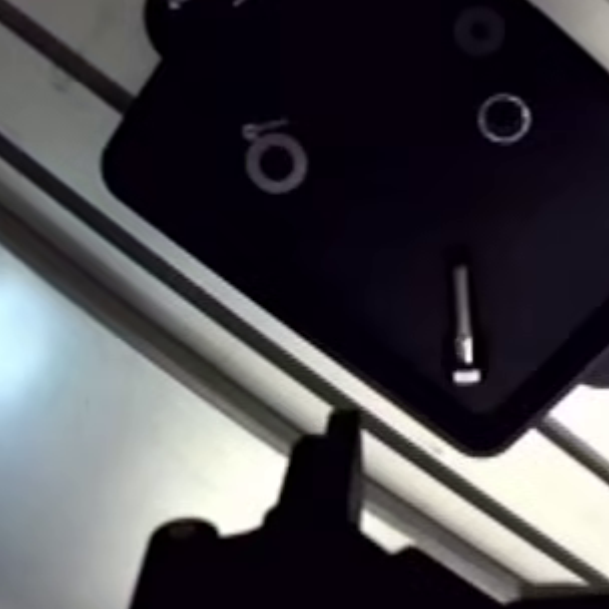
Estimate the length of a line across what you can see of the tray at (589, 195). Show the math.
Real size ≈ 15.1 cm
Edges: (286, 325), (528, 2)
Size in the image = √((528 - 286)² + (325 - 2)²) = 404 px
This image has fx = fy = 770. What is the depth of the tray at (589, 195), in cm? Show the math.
Depth = focal length · real size / size in the image = 770 · 15.1 / 404 = 28.8 cm
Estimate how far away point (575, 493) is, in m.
0.345
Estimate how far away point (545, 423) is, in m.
0.335
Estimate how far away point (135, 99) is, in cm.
25.8
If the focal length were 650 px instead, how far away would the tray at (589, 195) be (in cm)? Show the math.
Depth = focal length · real size / size in the image = 650 · 15.1 / 404 = 24.3 cm
